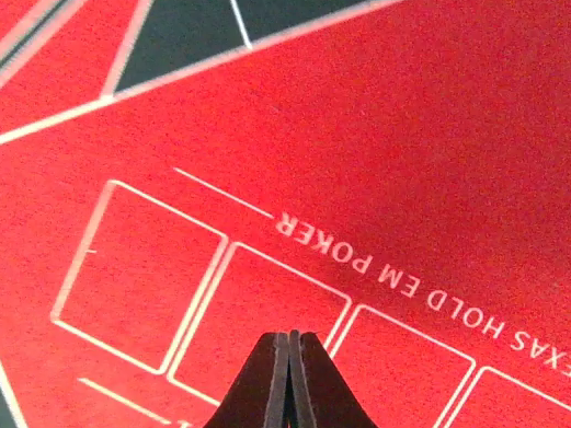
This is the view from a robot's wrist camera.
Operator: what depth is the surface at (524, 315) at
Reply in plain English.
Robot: 11.1 centimetres or so.
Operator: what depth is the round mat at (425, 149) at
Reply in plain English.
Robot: 10.7 centimetres or so.
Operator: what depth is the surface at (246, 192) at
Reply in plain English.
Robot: 11.1 centimetres or so.
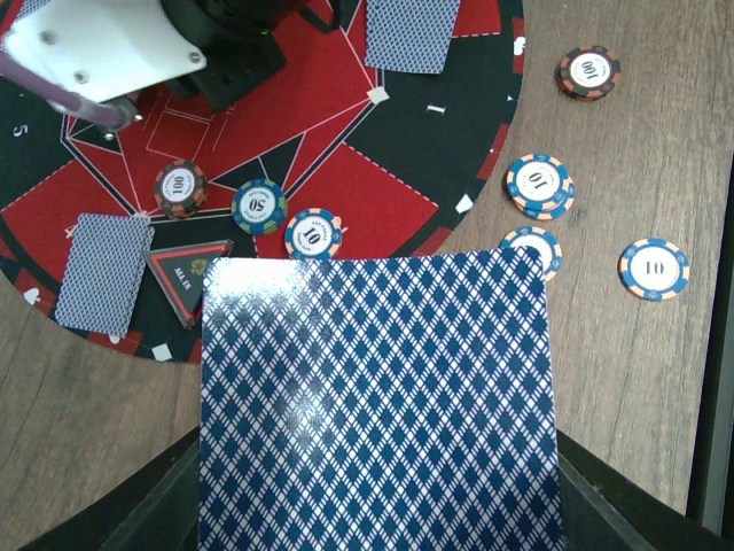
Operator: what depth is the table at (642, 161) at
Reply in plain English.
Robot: 29.7 centimetres or so.
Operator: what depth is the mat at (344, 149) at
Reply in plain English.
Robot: 33.1 centimetres or so.
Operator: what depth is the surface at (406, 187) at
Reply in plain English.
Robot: 31.8 centimetres or so.
